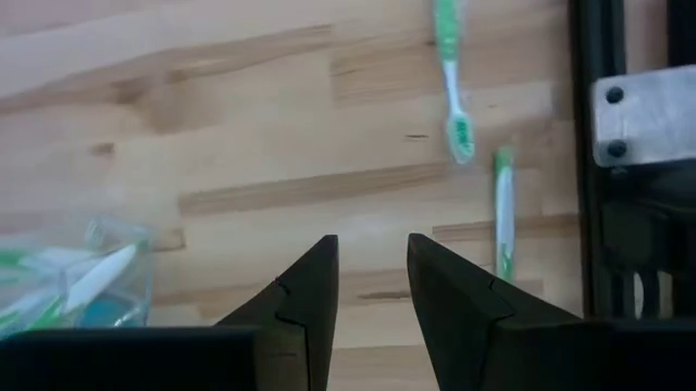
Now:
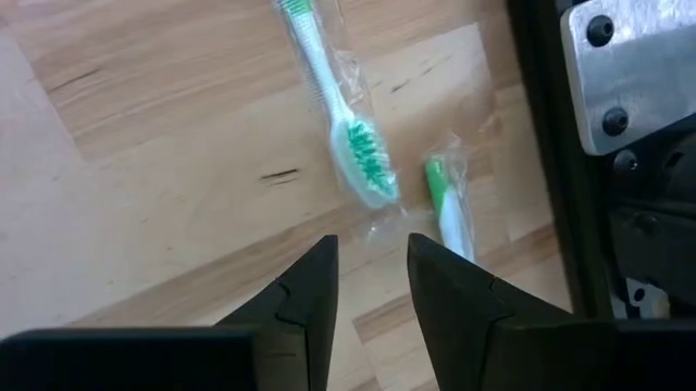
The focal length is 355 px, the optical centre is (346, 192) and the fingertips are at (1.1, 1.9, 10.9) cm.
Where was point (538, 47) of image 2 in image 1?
[582, 100]
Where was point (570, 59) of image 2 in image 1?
[592, 107]
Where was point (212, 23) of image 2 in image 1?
[406, 59]
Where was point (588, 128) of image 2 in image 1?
[598, 149]
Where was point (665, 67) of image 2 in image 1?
[662, 124]
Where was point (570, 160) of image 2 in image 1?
[589, 170]
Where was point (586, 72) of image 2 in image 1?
[601, 116]
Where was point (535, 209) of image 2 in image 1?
[566, 199]
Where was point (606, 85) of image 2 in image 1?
[614, 126]
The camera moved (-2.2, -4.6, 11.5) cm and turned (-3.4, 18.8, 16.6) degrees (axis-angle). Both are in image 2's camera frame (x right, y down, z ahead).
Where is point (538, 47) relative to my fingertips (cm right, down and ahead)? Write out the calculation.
In image 1: (582, 100)
Lens distortion: small
Corrected for the turn = (582, 100) rotated by (3.4, -18.8, -16.6) degrees = (411, 49)
Shift in x = 411 - 538 = -127 px
Pixels from centre = 411 - 346 = 65 px
Depth = (focal length * move right - pixels from centre * move ahead) / shift = (355 * (-2.2) - 65 * 11.5) / (-127) = (-781 - 747.5) / (-127) = -1528.5 / (-127) = 12.0 cm
Right of the camera = (x - centre x) * depth / focal length = (538 - 346) * 12.0 / 355 = 6.5 cm
Down from the camera = (y - centre y) * depth / focal length = (47 - 192) * 12.0 / 355 = -4.9 cm
From the fingertips = (right, down, depth) - fingertips = (6.5, -4.9, 12.0) - (1.1, 1.9, 10.9) = (5.4, -6.8, 1.1) cm
Between the fingers? no
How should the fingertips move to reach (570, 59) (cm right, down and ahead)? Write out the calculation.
In image 1: (592, 107)
Lens distortion: small
Corrected for the turn = (592, 107) rotated by (3.4, -18.8, -16.6) degrees = (420, 54)
Shift in x = 420 - 570 = -150 px
Pixels from centre = 420 - 346 = 74 px
Depth = (focal length * move right - pixels from centre * move ahead) / shift = (355 * (-2.2) - 74 * 11.5) / (-150) = (-781 - 851) / (-150) = -1632 / (-150) = 10.9 cm
Right of the camera ≈ 7.0 cm
Down from the camera ≈ -4.2 cm
From the fingertips = (right, down, depth) - fingertips = (7.0, -4.2, 10.9) - (1.1, 1.9, 10.9) = (5.9, -6.1, 0.0) cm
Between the fingers? no
